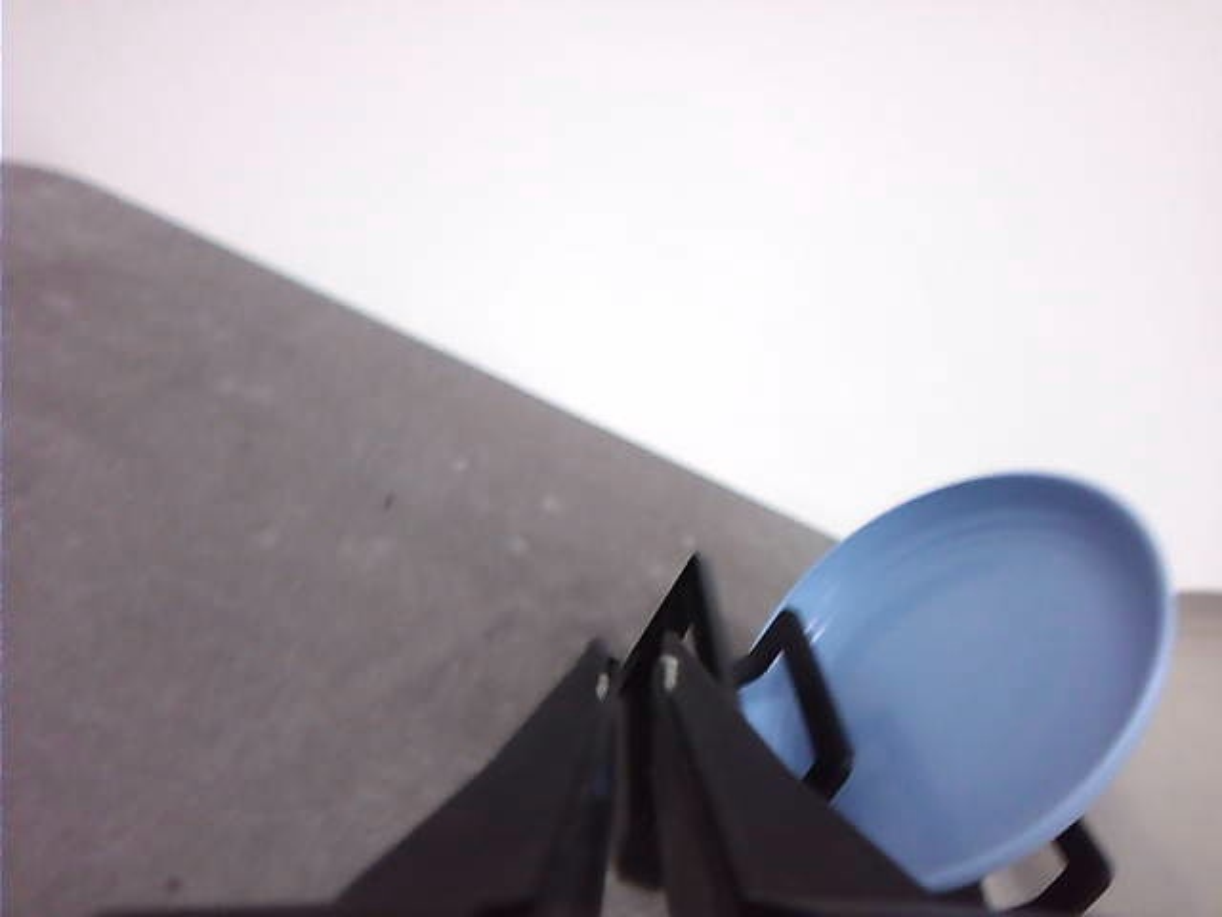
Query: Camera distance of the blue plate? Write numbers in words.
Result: thirty-seven centimetres
